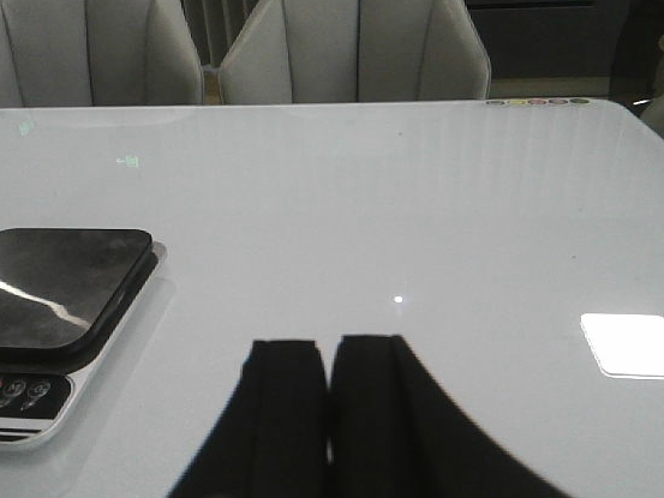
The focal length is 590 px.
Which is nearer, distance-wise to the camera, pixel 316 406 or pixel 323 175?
pixel 316 406

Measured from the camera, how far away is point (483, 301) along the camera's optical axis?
1.447 ft

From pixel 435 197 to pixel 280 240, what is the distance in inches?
6.69

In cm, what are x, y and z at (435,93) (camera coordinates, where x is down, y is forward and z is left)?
(-28.4, 107.2, -18.8)

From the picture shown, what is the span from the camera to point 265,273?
0.479 metres

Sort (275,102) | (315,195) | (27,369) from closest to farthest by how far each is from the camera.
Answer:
1. (27,369)
2. (315,195)
3. (275,102)

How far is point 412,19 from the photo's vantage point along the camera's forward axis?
3.521ft

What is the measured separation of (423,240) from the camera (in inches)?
20.40

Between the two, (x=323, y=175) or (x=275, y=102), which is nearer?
(x=323, y=175)

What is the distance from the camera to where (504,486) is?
7.3cm

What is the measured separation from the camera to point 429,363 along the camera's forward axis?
1.264ft

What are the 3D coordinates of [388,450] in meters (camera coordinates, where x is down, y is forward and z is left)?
(0.027, 0.080, -0.007)

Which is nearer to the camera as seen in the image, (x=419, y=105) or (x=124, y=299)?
(x=124, y=299)

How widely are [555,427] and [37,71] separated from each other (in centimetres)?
115.8

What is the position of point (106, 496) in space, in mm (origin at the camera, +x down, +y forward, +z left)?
(125, 304, 114)

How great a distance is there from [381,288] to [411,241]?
77mm

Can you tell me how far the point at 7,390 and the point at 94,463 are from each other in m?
0.066

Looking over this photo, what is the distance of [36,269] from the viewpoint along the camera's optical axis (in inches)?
16.41

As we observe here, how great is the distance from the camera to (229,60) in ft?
3.488

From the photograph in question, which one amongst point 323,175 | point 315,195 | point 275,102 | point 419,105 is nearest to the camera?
point 315,195

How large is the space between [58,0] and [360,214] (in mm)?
922

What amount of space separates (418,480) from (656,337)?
1.266 feet

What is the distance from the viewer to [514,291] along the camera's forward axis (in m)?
0.452
